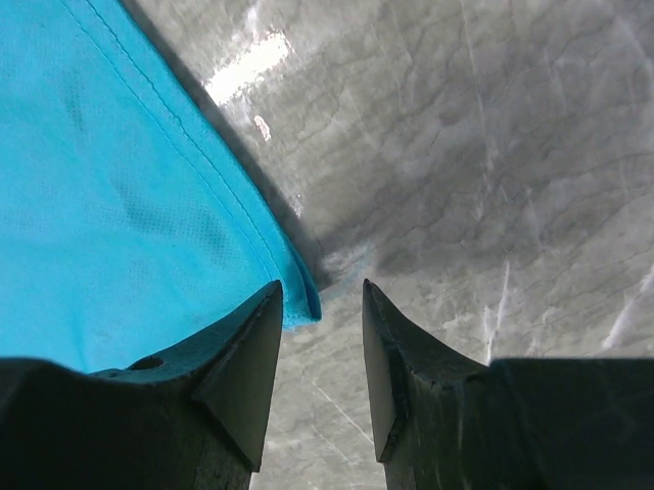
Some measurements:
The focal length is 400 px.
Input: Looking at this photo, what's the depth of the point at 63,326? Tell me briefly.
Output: Roughly 209mm.
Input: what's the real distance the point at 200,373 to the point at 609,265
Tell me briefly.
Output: Best guess: 141mm.
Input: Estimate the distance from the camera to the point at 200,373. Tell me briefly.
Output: 69mm, roughly.
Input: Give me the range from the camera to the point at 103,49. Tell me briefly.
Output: Depth: 130mm.
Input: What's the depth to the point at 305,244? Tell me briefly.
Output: 158mm from the camera.
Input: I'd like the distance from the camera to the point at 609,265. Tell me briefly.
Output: Roughly 141mm.
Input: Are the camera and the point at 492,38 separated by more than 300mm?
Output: No
